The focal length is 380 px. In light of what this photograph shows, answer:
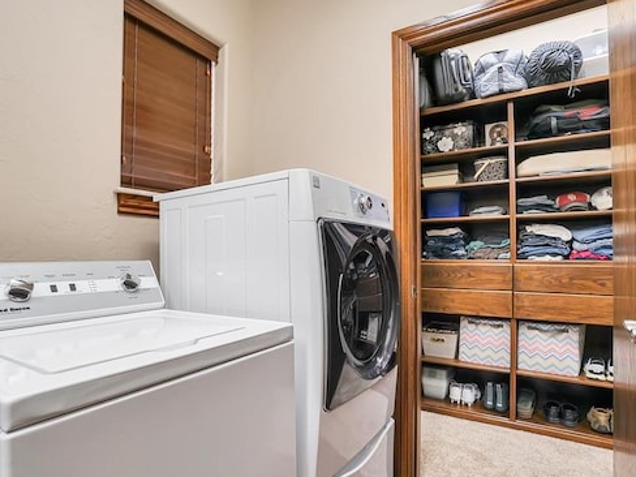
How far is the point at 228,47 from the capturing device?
2.12 metres

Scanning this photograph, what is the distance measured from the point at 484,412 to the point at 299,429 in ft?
6.68

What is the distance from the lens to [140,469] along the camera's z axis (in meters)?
0.58

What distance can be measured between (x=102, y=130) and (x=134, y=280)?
657 mm

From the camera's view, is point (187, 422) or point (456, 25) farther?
point (456, 25)

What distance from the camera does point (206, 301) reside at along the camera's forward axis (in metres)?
1.26

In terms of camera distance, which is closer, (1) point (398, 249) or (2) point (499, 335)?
(1) point (398, 249)

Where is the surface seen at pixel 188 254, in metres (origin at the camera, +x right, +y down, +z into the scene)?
(-0.47, 0.06, 1.33)

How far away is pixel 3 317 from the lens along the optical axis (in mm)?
913

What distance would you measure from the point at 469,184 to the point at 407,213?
3.74 ft

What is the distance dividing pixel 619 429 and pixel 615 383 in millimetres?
146

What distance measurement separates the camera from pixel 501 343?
99.9 inches

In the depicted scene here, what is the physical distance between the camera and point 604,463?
2.02m

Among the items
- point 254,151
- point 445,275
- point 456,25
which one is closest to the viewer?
point 456,25

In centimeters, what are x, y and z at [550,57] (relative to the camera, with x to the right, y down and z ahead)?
(141, -110, 240)

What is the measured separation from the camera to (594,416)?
2289 millimetres

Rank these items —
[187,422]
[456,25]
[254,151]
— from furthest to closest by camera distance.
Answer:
1. [254,151]
2. [456,25]
3. [187,422]

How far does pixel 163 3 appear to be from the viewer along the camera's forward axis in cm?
174

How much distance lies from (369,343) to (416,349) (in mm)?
513

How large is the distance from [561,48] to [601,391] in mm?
2169

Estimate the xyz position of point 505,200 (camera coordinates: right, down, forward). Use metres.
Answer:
(1.38, -0.28, 2.86)

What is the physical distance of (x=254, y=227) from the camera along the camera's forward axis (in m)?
1.14

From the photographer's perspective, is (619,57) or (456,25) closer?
(619,57)
